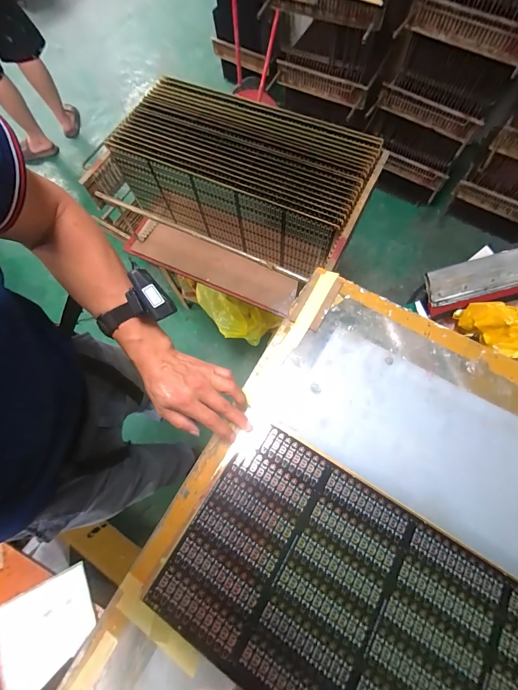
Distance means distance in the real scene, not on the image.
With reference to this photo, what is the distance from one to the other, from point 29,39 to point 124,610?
95.45 inches

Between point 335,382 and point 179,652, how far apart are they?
0.383m

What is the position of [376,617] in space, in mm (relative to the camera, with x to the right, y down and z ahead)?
(135, 313, 332)

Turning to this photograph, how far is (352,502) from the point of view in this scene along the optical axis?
1.235 ft

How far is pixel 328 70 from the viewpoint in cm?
118.5

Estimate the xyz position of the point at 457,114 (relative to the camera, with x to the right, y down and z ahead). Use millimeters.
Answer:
(757, -881, 1106)

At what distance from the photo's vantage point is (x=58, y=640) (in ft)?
2.002

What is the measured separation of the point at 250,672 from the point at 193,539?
0.467 feet

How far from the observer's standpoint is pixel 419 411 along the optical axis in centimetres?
41.8

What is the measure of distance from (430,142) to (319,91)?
53.4 cm

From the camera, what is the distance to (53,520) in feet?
1.490

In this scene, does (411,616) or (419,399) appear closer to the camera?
(411,616)

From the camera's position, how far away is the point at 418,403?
421 mm

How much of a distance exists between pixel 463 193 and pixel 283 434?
1600 mm

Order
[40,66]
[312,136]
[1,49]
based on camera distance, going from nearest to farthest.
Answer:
[312,136] < [1,49] < [40,66]

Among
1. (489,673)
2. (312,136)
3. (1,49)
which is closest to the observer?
(489,673)

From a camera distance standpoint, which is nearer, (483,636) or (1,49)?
(483,636)

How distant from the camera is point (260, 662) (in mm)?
316

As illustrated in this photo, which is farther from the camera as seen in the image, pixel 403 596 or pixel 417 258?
pixel 417 258

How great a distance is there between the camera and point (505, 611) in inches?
13.12

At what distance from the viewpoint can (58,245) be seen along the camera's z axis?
34.2 cm

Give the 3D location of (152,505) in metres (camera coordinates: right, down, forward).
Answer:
(-0.438, 0.657, 1.186)

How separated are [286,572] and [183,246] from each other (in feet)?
2.873
